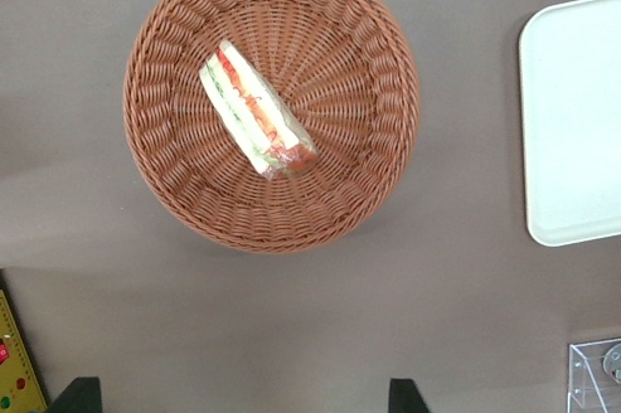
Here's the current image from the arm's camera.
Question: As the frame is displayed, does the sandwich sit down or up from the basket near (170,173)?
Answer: Up

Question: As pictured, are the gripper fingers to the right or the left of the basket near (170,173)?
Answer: Right

